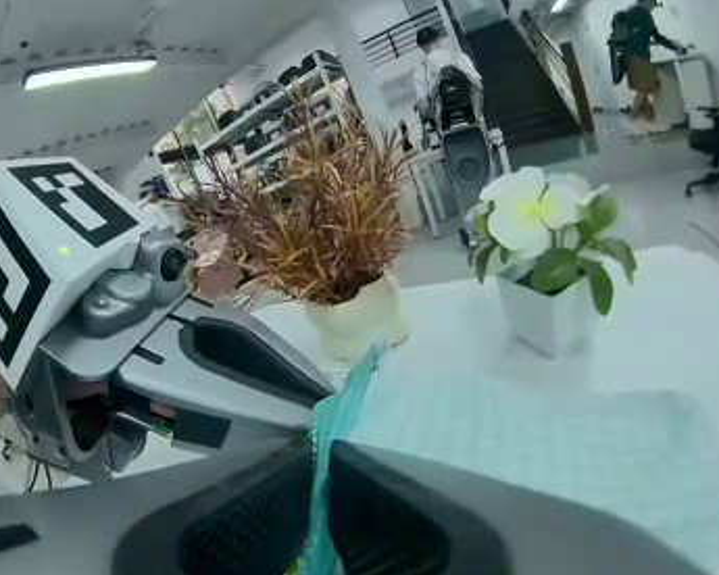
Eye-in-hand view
How far does the pouch at pixel 321,494 lie from the point of view of this shot in centimetres? 9.8 cm.
i need the depth for the spot at pixel 205,338
Answer in centimetres. 15.1 cm.
Is the spot at pixel 103,409 farther from the camera than the spot at pixel 234,69? No.
i need the depth for the spot at pixel 503,113
Answer in centimetres. 408.7 cm.
The spot at pixel 140,61 and the spot at pixel 553,257: which one is nearer to the camera? The spot at pixel 553,257.
How far from the camera would you say the spot at pixel 90,207 is in centimetres? 11.1 cm.
Give the 3D distance separating the pouch at pixel 321,494 and the spot at pixel 103,409. Answer in centimetres. 10.7 cm.
